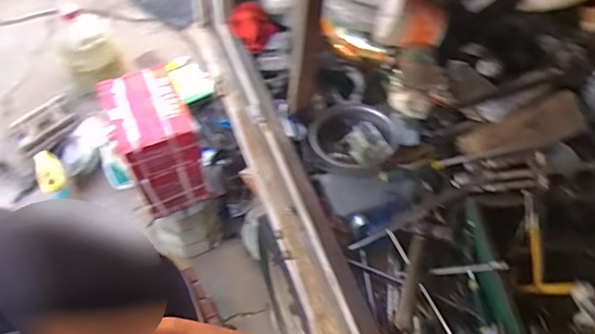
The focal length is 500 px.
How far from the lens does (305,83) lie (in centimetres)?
107.8

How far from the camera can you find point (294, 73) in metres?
1.111

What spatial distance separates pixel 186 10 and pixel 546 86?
60.56 inches

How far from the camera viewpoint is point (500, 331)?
79.2cm

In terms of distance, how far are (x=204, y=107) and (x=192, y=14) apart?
53.4 centimetres

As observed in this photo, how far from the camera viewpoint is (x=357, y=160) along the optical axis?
1.060 meters

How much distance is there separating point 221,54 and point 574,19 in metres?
0.864

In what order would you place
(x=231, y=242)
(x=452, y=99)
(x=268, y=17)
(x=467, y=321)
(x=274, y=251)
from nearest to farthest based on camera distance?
1. (x=467, y=321)
2. (x=452, y=99)
3. (x=268, y=17)
4. (x=274, y=251)
5. (x=231, y=242)

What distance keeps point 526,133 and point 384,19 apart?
1.307 ft

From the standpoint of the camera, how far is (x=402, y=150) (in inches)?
42.19

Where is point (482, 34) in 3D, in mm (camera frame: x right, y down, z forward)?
(436, -314, 1179)

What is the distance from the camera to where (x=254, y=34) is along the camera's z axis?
4.297 ft

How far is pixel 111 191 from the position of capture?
5.835ft

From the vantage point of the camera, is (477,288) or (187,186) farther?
(187,186)

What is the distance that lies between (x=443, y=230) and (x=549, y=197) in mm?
227

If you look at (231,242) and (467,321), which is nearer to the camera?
(467,321)

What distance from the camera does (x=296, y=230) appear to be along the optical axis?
3.573ft

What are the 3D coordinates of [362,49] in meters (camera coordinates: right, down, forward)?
(0.162, -0.296, 1.251)

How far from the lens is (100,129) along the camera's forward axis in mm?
1688

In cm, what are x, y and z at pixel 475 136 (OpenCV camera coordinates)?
(37.8, -6.4, 106.3)

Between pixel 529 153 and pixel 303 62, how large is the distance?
0.502 meters

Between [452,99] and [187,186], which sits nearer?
[452,99]

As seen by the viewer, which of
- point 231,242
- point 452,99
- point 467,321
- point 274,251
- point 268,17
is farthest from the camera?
point 231,242
